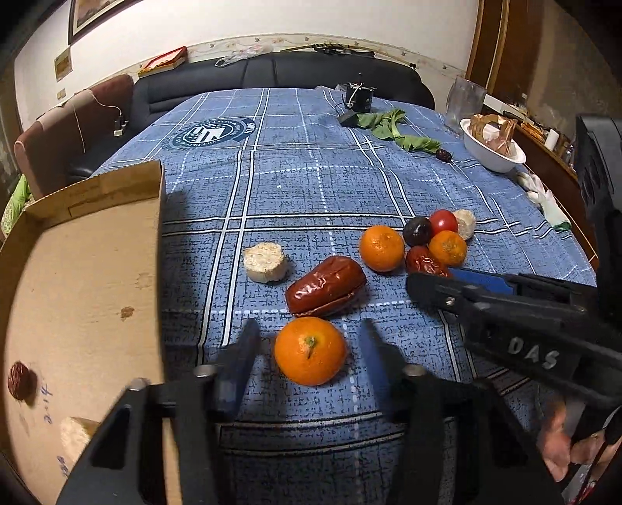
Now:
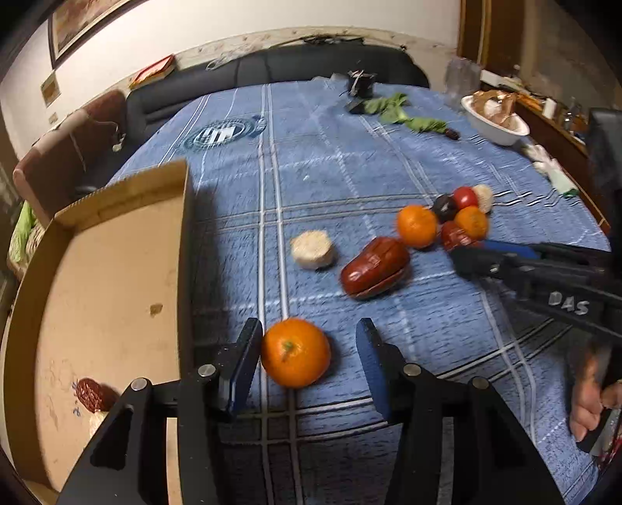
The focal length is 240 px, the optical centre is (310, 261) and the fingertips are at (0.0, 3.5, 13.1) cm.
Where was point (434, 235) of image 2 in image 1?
[399, 259]
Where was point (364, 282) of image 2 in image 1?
[308, 302]
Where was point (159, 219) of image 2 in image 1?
[129, 220]
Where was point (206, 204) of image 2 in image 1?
[177, 204]
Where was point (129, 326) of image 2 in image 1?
[98, 328]
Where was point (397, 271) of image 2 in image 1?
[346, 294]
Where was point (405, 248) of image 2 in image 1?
[363, 270]
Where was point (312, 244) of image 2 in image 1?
[265, 257]
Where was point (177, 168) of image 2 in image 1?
[150, 170]
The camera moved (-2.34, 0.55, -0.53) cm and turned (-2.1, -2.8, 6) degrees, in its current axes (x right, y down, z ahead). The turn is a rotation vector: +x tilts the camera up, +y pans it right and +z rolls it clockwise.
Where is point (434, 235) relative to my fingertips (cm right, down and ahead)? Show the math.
Match in image 1: (399, 259)
Lens distortion: too large to triangulate
Depth by eye ≈ 15.6 cm
Right of the camera ≈ 9.0 cm
Down from the camera ≈ -1.9 cm
From the fingertips = (right, down, depth) − fingertips = (9.0, -1.9, 15.6) − (0.0, 3.5, 13.1) = (9.0, -5.4, 2.5) cm
Is that point where the fingertips would close? no
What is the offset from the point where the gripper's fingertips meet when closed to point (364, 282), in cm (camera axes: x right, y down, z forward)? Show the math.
Match in image 1: (308, 302)
Lens distortion: small
Corrected for the turn = (308, 302) rotated by (2.1, 2.8, -6) degrees = (324, 292)
Disparity in x = 324 − 364 = -40 px
Pixels from centre = 324 − 310 = 14 px
Depth = (focal length × move right − pixels from centre × move ahead) ÷ disparity = (240 × (-2.34) − 14 × (-0.53)) ÷ (-40) = (-561.6 − (-7.42)) ÷ (-40) = -554.18 ÷ (-40) = 13.9 cm
Right of the camera = (x − centre x) × depth ÷ focal length = (364 − 310) × 13.9 ÷ 240 = 3.1 cm
Down from the camera = (y − centre y) × depth ÷ focal length = (282 − 261) × 13.9 ÷ 240 = 1.2 cm
From the fingertips = (right, down, depth) − fingertips = (3.1, 1.2, 13.9) − (0.0, 3.5, 13.1) = (3.1, -2.3, 0.8) cm
Is that point where the fingertips would close? no
